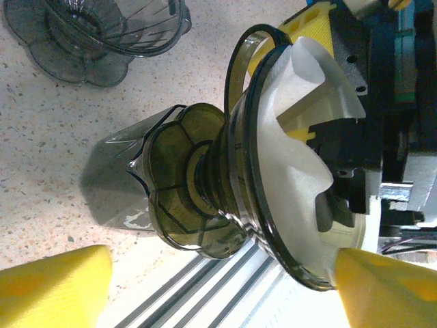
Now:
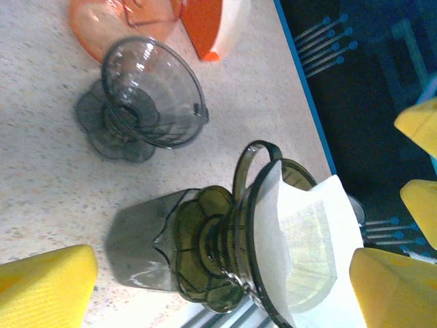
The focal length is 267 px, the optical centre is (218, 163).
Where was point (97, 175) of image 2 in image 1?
[54, 105]
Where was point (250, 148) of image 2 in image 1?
[247, 39]
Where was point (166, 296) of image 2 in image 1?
[159, 239]
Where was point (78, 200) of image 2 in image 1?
[31, 136]
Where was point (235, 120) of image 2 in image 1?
[227, 37]
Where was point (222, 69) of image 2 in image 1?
out of view
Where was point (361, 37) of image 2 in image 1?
out of view
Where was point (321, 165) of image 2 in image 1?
hidden
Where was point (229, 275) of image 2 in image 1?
[226, 215]
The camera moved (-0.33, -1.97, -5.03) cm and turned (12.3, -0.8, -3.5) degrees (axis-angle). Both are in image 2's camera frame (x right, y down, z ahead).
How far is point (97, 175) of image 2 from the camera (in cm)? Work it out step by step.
In image 1: (54, 105)
Lens distortion: small
With the camera's turn undone = (54, 105) rotated by (-12.3, 0.8, 3.5) degrees = (65, 154)
Disparity in x = 65 - 97 = -32 px
Pixels from centre = 65 - 218 = -153 px
Depth = (focal length * move right - pixels from centre * move ahead) / disparity = (267 * (-0.33) - (-153) * (-5.03)) / (-32) = (-88.11 - 769.59) / (-32) = -857.7 / (-32) = 26.8 cm
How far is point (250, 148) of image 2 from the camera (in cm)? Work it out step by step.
In image 1: (247, 39)
Lens distortion: small
With the camera's turn undone = (247, 39) rotated by (-12.3, 0.8, 3.5) degrees = (254, 105)
Disparity in y = 105 - 148 = -43 px
Pixels from centre = 105 - 163 = -58 px
Depth = (focal length * move down - pixels from centre * move ahead) / disparity = (267 * (-1.97) - (-58) * (-5.03)) / (-43) = (-525.99 - 291.74) / (-43) = -817.73 / (-43) = 19.0 cm
